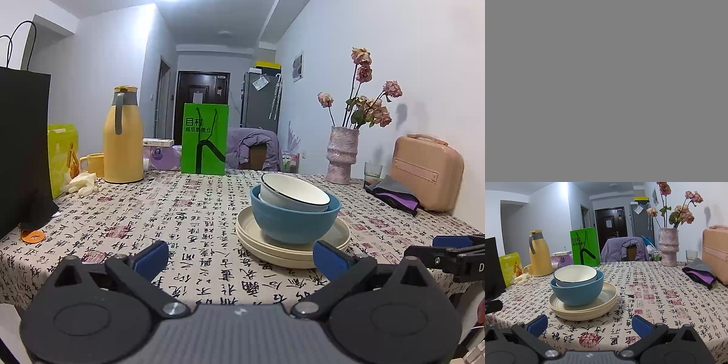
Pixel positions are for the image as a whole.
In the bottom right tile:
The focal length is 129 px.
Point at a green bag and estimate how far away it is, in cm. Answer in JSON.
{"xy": [585, 246], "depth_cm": 85.0}
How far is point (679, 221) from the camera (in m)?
0.529
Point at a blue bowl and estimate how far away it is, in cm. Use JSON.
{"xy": [577, 293], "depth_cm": 28.7}
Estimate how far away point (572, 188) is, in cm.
279.8
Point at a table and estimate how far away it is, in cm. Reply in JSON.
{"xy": [650, 299], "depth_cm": 36.2}
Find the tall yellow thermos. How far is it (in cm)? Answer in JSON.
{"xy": [539, 255], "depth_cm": 77.0}
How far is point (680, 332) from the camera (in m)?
0.065
